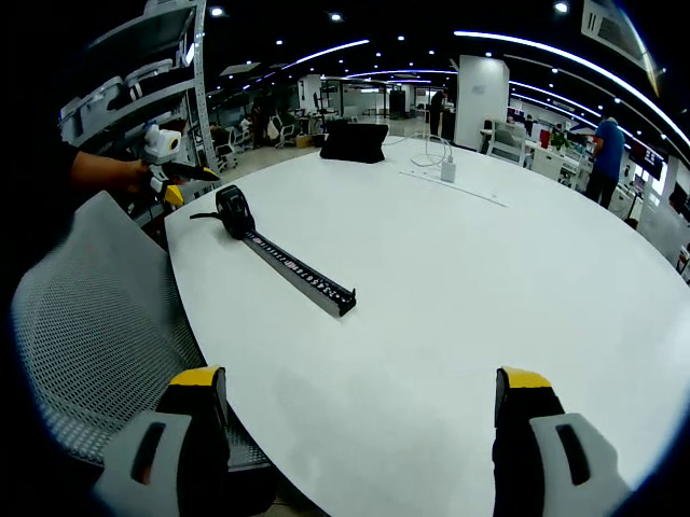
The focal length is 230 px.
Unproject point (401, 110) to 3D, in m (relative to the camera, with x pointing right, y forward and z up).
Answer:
(1.316, 5.167, 4.233)

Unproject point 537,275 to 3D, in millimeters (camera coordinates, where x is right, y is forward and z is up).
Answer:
(280, 266, -17)

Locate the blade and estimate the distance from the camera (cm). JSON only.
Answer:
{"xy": [299, 276], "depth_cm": 26.7}

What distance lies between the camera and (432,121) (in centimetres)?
469.3

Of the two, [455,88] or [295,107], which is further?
[295,107]

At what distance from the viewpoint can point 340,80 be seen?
15.587ft

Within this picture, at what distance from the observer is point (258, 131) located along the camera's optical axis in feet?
14.425

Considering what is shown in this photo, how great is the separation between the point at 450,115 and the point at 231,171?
4.946 m

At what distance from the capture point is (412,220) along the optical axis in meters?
0.387

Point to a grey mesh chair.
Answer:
(98, 345)

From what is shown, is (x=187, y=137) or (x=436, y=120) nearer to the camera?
(x=187, y=137)

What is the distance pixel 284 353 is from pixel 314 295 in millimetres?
76

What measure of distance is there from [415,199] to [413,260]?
0.202m

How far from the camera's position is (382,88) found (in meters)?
4.964

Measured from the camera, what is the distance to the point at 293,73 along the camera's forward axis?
4448 mm

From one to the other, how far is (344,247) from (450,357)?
0.210 metres

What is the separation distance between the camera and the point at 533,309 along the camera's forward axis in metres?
0.221

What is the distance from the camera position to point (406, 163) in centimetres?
67.7
